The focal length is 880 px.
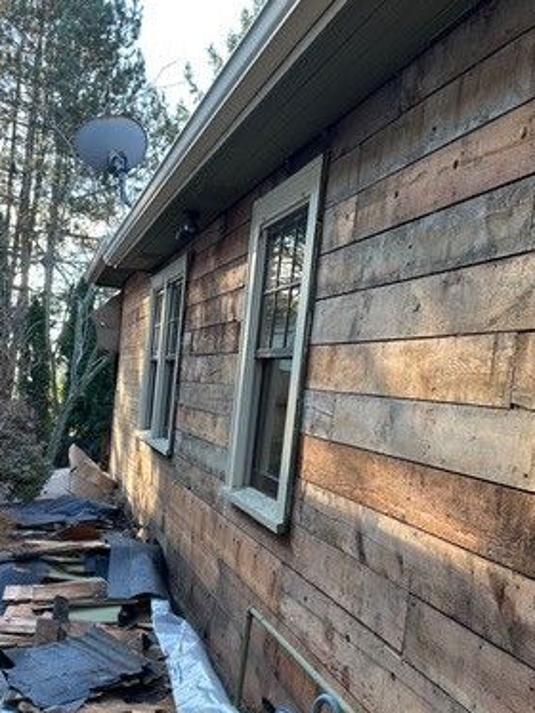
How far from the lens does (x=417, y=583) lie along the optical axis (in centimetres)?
252

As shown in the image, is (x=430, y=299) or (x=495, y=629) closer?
(x=495, y=629)

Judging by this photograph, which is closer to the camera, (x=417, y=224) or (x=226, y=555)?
(x=417, y=224)

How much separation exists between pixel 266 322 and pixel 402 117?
6.21 ft

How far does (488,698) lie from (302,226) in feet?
9.22

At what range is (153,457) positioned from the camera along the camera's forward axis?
27.1ft

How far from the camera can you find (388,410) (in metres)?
2.87

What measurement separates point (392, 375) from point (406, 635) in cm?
83

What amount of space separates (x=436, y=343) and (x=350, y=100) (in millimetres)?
1413

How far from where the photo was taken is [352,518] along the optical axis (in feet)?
10.1

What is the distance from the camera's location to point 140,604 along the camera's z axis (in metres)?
5.95

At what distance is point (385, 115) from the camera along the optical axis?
330cm

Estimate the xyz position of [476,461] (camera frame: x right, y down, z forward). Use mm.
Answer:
(547, 275, 2263)

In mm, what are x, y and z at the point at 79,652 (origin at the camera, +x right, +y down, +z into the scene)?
(-1035, 1630, 4786)

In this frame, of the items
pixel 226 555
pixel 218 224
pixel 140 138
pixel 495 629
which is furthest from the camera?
pixel 140 138

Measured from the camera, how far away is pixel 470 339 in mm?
2385

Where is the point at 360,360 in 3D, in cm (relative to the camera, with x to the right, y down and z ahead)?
(34, 2, 319)

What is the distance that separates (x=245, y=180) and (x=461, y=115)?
2757 mm

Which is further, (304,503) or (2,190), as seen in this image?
(2,190)

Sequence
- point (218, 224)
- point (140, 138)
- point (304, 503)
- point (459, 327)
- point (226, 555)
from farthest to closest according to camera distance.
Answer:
point (140, 138)
point (218, 224)
point (226, 555)
point (304, 503)
point (459, 327)

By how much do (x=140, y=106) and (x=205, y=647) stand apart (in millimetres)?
22948

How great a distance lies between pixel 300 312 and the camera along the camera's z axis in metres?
3.89

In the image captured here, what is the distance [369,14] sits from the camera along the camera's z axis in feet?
9.33
